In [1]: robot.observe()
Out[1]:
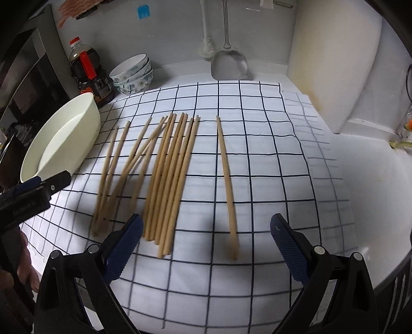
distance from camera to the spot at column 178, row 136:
26.2 centimeters.
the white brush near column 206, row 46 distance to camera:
32.6 centimeters.
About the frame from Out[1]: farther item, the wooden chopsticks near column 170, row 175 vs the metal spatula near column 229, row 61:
The metal spatula.
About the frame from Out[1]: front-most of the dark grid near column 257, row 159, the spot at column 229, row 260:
The spot at column 229, row 260.
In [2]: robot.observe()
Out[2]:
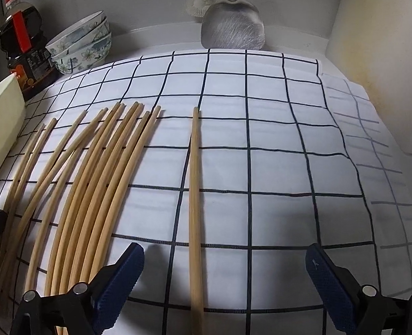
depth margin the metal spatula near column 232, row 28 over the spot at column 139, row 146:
8.0 centimeters.
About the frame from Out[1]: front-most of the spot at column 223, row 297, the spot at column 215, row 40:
The spot at column 223, row 297.
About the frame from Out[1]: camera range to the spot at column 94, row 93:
32.9 centimeters.
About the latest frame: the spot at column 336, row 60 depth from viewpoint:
28.9 centimeters.
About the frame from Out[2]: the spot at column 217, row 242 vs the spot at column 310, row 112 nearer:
The spot at column 217, row 242.
